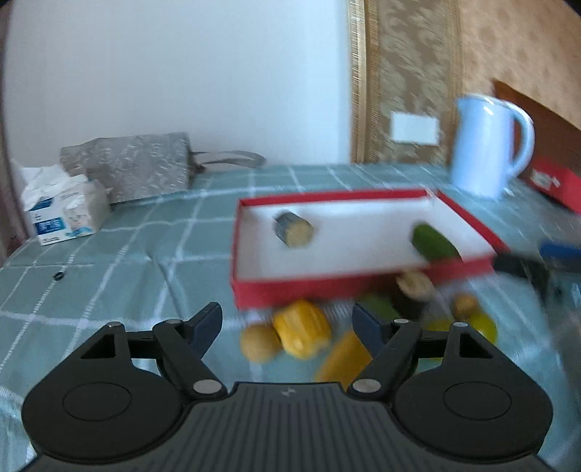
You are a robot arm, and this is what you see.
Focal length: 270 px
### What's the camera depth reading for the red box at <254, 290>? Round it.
Roughly 22 centimeters.

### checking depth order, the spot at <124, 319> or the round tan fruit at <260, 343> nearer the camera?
The round tan fruit at <260, 343>.

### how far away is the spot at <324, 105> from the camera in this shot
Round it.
Roughly 75 centimeters.

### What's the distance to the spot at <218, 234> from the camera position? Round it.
Roughly 36 centimeters.

